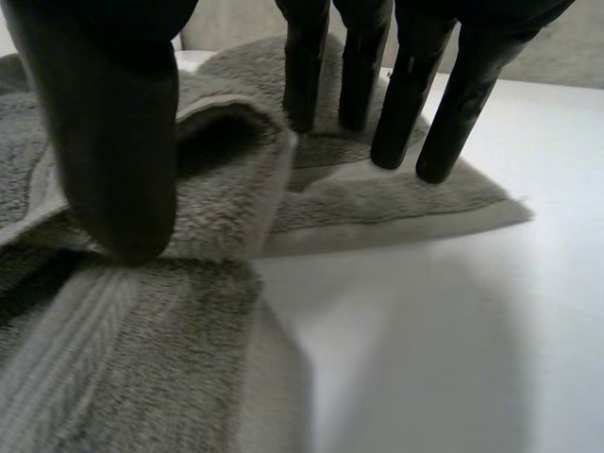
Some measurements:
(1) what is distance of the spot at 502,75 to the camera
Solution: 58.9 cm.
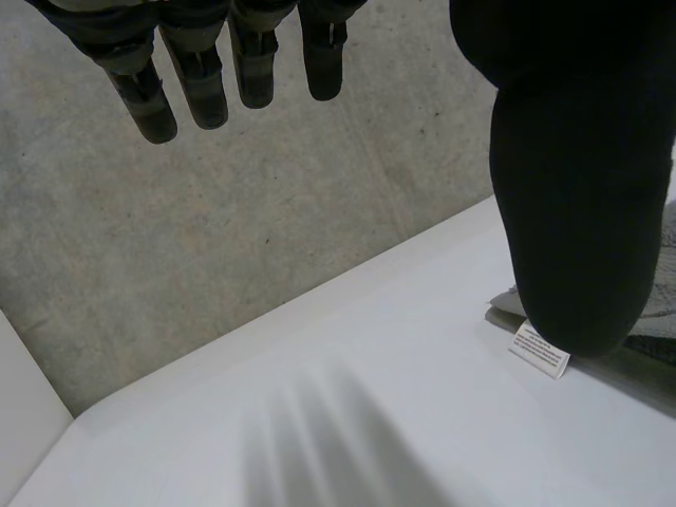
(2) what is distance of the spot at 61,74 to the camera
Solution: 55.0 cm.
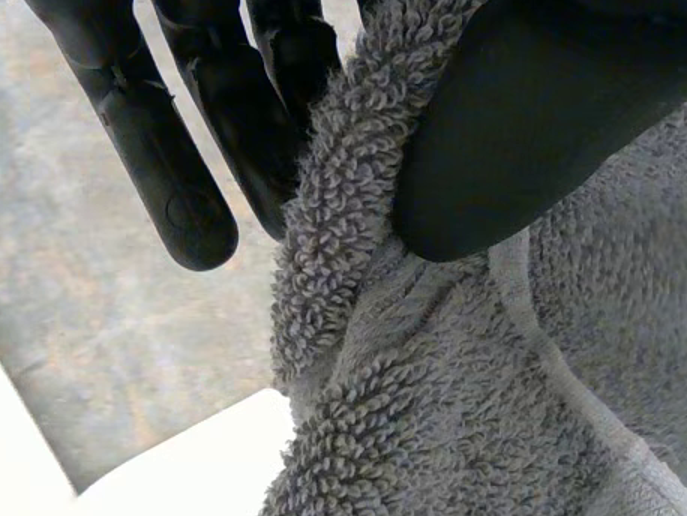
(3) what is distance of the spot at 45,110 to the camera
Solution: 61.5 cm.
